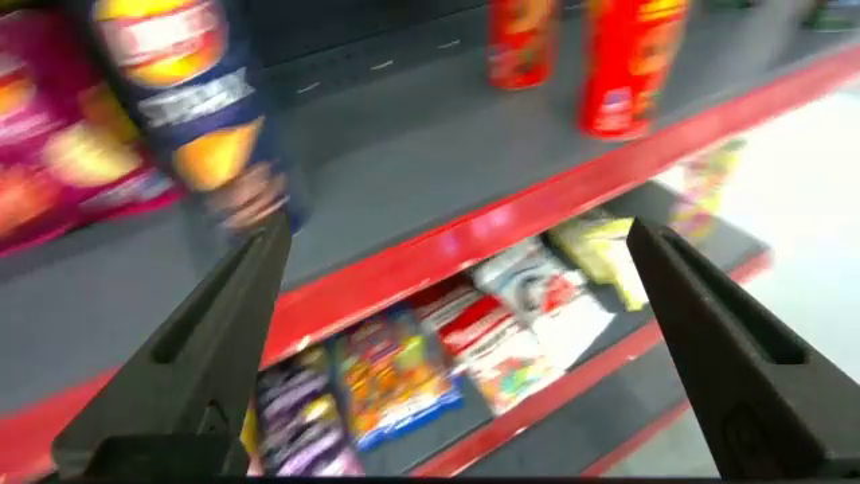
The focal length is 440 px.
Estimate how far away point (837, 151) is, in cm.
191.0
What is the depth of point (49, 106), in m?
0.352
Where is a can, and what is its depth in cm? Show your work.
Position in the image: (637, 26)
Opposite edges: (589, 64), (668, 71)
Span in the image = √((668 − 589)² + (71 − 64)²) = 79 px
Physical span ≈ 6.6 cm
Distance from the camera = focal length × physical span / span in the image = 440 × 6.6 / 79 = 36.8 cm
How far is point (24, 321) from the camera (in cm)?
31.2
